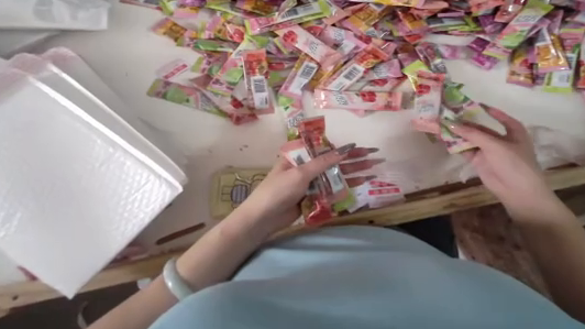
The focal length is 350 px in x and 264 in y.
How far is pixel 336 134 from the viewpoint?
477mm

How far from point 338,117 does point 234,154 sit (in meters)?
0.148

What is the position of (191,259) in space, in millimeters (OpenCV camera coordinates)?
(-87, 100, 358)

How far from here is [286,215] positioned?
38.0 cm

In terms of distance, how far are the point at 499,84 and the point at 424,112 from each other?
0.157 m

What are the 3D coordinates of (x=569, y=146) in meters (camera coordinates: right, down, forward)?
(0.358, -0.030, 0.461)

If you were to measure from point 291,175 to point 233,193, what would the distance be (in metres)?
0.125

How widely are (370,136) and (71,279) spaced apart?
14.57 inches

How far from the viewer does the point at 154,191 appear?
0.386m

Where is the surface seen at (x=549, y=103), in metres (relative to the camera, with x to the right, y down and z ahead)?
(0.360, -0.108, 0.474)

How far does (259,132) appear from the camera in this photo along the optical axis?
463mm

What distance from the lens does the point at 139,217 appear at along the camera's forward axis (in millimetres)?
392

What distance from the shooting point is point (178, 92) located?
1.501ft

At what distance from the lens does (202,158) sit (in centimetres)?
45.6

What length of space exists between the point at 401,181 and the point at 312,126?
0.167m

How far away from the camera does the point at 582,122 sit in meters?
0.473

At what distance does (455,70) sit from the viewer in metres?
0.459
